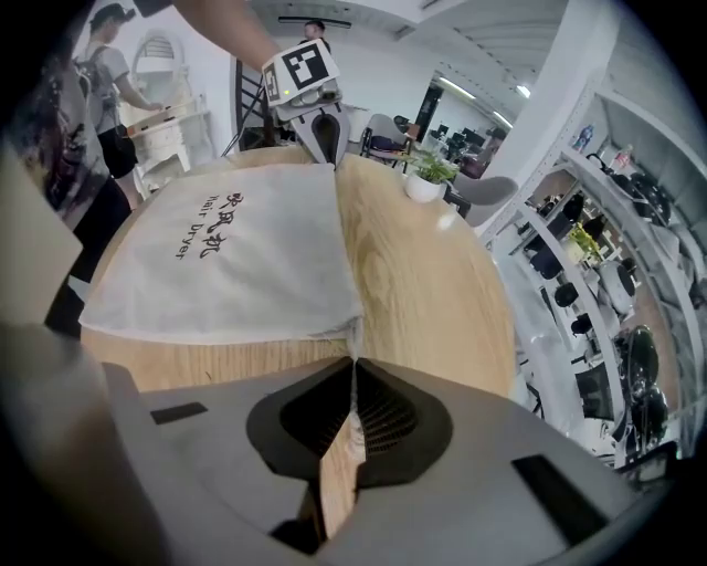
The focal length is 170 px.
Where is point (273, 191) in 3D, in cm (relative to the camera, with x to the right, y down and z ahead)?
(-10.5, -10.9, 18.6)

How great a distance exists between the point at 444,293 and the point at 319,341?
5.24 inches

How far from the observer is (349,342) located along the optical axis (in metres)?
0.115

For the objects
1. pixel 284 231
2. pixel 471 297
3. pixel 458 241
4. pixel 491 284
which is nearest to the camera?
pixel 284 231

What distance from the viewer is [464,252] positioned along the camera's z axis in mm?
220

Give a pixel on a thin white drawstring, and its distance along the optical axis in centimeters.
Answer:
(354, 346), 11.3 centimeters

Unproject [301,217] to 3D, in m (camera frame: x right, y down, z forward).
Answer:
(-0.058, -0.064, 0.166)

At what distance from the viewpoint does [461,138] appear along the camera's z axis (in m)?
3.593

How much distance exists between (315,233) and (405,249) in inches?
4.13

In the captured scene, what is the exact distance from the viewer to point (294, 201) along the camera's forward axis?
7.10 inches

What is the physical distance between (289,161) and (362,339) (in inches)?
13.41

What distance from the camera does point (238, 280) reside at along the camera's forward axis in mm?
117

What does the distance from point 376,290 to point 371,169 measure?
0.298 m

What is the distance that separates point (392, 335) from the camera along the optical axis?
12.8 centimetres

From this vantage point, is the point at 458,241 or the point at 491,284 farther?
the point at 458,241

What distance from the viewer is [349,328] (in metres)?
0.115

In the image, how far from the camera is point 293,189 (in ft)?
0.637

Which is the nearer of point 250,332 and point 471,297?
point 250,332
